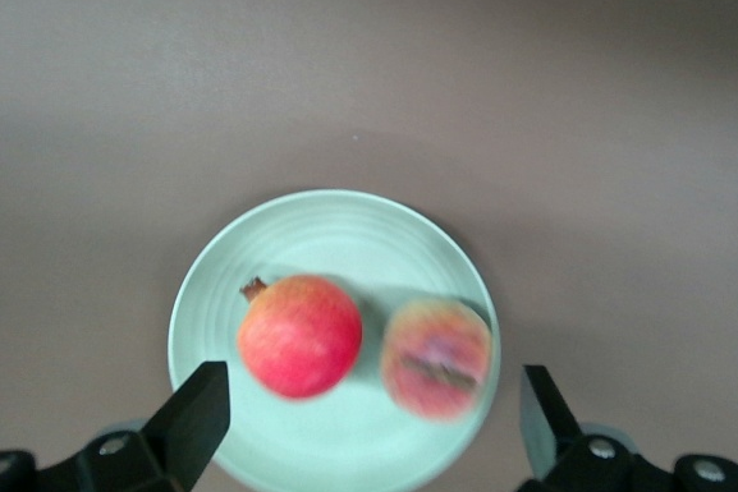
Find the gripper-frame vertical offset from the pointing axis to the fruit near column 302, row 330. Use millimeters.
35 mm down.

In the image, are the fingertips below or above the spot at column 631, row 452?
Above.

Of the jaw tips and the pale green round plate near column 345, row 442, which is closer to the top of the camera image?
The jaw tips.

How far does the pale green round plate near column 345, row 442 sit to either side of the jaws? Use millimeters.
37 mm left.

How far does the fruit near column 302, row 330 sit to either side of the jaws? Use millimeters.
53 mm left.

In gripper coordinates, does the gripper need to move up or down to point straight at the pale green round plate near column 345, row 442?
Down.

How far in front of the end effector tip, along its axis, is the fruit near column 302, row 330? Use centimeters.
12.5 cm.

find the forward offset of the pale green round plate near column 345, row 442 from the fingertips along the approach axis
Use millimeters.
189 mm.

